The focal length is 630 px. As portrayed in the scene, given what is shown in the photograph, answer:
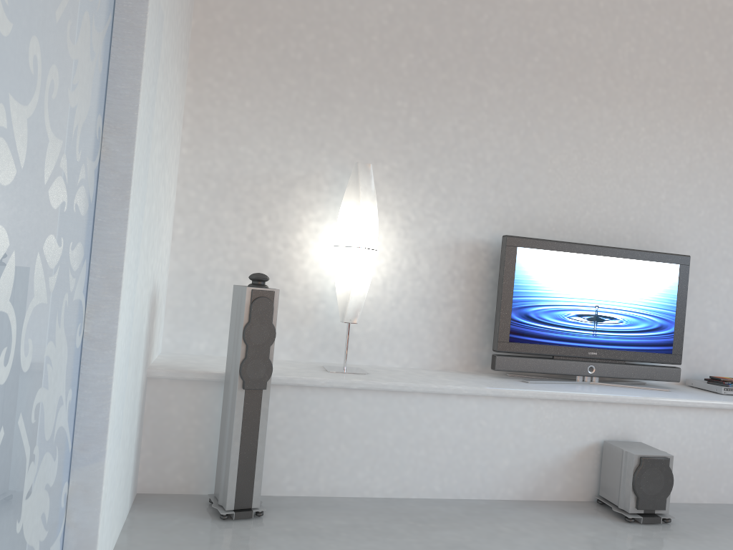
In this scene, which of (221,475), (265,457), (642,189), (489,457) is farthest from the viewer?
(642,189)

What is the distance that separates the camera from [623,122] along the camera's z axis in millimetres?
4501

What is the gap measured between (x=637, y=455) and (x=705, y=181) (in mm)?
2261

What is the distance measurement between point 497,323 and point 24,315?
3.09m

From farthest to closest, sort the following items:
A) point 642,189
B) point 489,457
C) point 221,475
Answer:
point 642,189 > point 489,457 > point 221,475

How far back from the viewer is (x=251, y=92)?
13.0ft

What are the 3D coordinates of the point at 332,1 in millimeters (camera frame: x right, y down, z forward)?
(-217, -1751, 4059)

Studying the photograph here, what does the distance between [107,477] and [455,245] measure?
2707 mm

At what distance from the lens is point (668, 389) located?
418cm

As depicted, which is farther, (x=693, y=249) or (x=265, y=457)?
(x=693, y=249)

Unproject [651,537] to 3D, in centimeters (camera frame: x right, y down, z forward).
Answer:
(148, 136, 329)

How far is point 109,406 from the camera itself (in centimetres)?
212

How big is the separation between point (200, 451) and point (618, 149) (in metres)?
3.42

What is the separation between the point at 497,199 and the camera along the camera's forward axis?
431cm

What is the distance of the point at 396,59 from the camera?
4151mm

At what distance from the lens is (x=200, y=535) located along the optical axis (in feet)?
9.25

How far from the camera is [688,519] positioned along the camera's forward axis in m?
3.63

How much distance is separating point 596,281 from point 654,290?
439mm

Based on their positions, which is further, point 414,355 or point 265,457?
point 414,355

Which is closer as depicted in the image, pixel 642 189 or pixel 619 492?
pixel 619 492

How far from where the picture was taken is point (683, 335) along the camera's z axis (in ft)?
14.2

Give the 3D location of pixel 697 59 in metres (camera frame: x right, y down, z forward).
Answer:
(2.41, -1.57, 4.62)

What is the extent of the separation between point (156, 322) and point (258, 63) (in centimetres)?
173
